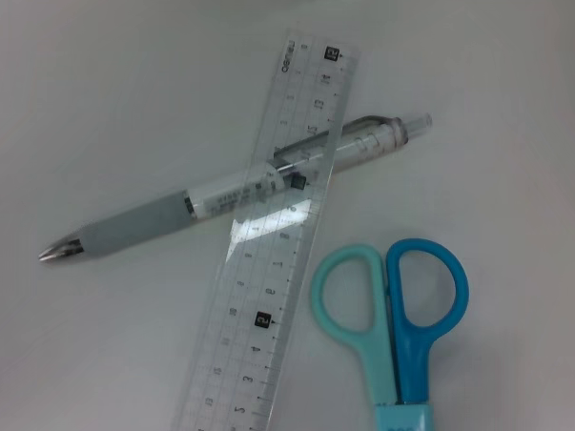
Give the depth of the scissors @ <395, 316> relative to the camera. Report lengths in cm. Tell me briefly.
19.8 cm.
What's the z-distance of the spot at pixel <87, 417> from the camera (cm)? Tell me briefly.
Close to 19.4 cm.
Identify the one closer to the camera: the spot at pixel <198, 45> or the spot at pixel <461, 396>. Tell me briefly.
I'd say the spot at pixel <461, 396>.
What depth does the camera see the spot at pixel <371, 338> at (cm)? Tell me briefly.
Approximately 19.7 cm.
